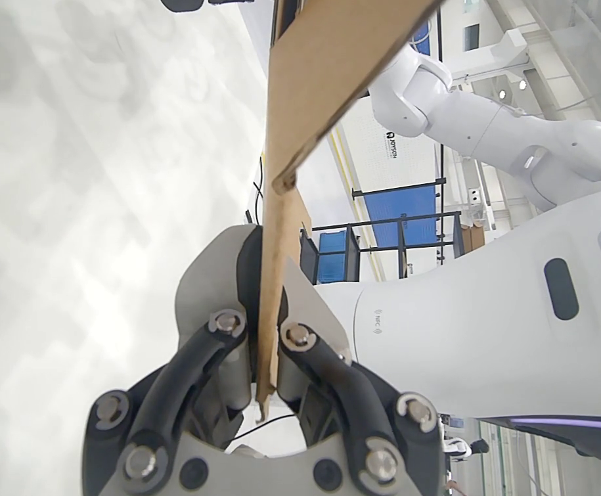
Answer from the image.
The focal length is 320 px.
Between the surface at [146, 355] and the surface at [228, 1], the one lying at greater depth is the surface at [146, 355].
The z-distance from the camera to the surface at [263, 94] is 64.9 centimeters.
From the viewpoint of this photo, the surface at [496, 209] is 486.8 centimeters away.
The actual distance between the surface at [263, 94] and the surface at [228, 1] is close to 43.6 centimeters.
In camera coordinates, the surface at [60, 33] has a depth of 23.4 centimeters.
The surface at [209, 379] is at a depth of 7.7 centimeters.
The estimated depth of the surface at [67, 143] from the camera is 23.8 centimeters.
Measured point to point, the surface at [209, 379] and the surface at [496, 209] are 563.2 centimeters apart.
